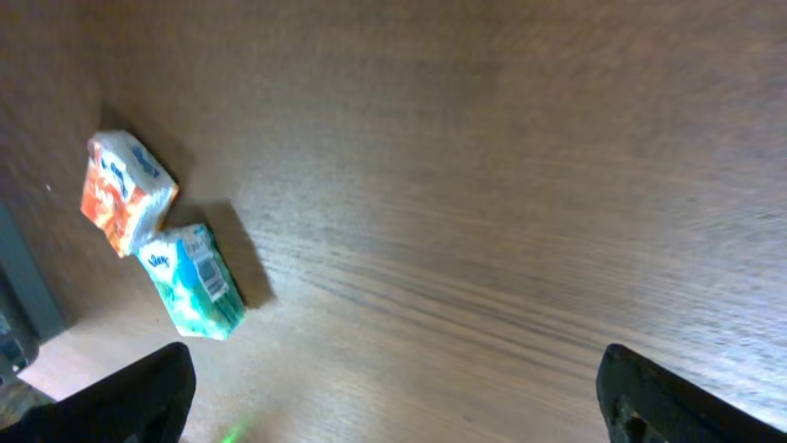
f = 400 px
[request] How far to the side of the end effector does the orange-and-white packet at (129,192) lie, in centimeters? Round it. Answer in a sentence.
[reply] I need to move sideways to line up with the orange-and-white packet at (129,192), and the move is 16 centimeters to the left.
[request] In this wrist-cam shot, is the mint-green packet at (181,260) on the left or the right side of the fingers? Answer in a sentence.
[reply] Relative to my fingers, the mint-green packet at (181,260) is on my left.
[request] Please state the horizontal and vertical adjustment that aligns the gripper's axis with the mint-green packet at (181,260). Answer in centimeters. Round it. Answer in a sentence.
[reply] To center the mint-green packet at (181,260) on the tool axis, the gripper moves 13 centimeters to the left and 5 centimeters down.
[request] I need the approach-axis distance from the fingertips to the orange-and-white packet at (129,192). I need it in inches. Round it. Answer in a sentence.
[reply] The forward offset of the orange-and-white packet at (129,192) from the gripper's fingertips along the gripper's pointing direction is 6 inches.
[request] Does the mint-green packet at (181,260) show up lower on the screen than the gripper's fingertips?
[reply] No.
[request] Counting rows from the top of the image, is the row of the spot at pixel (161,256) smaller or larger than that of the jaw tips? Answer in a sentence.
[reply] The row number is smaller for the spot at pixel (161,256).
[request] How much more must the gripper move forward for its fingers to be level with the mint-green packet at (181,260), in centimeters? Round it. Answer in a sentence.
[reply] Ignoring sideways offset, the mint-green packet at (181,260) is ahead of the fingertips along the gripper's axis by 14 centimeters.
